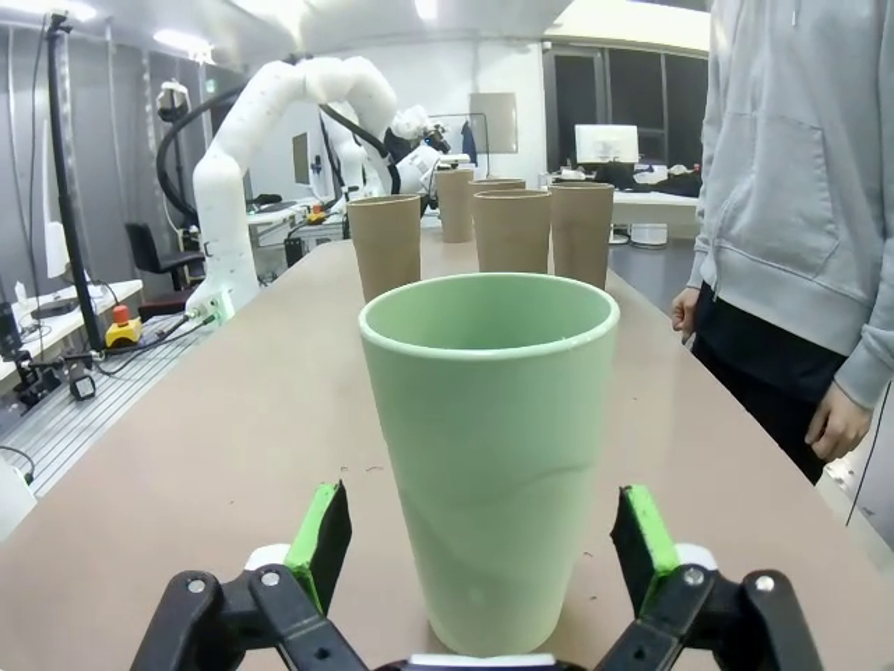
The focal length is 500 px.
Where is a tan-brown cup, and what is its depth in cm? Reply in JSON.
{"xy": [386, 227], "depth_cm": 55.4}
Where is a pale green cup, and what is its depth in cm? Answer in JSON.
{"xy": [489, 364], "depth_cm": 12.5}
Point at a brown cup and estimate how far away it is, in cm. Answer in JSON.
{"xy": [581, 206], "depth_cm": 59.5}
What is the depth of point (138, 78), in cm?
370.5
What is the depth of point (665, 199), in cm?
187.4
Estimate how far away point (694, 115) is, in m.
5.21
